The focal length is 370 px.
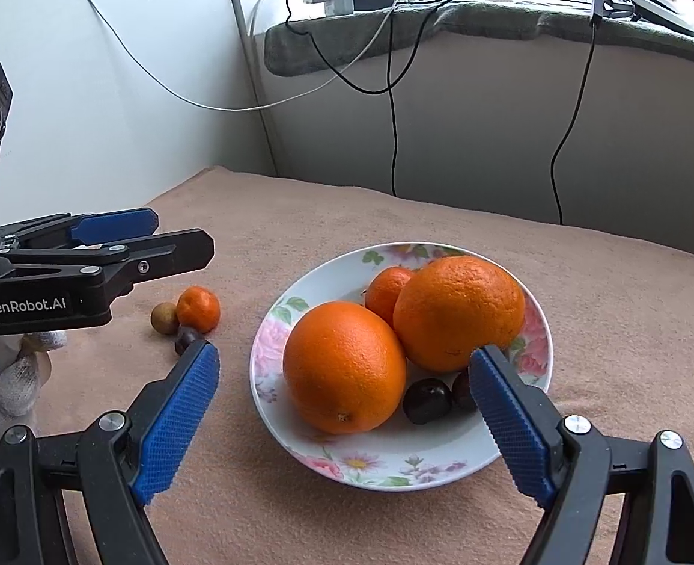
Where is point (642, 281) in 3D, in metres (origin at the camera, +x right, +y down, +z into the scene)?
(0.245, 0.006, 0.235)

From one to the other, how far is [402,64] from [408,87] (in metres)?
0.03

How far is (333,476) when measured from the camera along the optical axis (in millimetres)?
155

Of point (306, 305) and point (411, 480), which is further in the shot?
point (306, 305)

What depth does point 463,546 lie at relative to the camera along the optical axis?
140mm

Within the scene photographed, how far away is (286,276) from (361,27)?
0.35 metres

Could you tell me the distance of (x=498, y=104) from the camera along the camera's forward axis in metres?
0.38

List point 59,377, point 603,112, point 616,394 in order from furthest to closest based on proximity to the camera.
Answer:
point 603,112 > point 59,377 > point 616,394

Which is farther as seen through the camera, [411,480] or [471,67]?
[471,67]

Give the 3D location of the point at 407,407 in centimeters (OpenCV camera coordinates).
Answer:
(3.2, 6.8, 19.1)

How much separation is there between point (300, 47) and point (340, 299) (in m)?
0.42

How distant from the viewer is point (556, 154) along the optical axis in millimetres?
350

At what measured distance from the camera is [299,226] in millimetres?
369

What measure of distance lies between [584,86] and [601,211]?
6.28 inches

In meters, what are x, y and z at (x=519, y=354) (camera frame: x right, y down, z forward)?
(0.100, 0.043, 0.197)

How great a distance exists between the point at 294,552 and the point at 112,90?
0.52 metres

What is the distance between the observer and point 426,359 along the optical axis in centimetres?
18.6

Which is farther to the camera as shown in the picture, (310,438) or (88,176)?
(88,176)

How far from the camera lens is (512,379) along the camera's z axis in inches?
3.61

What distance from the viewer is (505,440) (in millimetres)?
85

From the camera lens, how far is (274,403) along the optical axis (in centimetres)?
19.6

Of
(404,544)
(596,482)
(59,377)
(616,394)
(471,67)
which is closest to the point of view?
(596,482)

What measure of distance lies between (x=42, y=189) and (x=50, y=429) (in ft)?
0.95
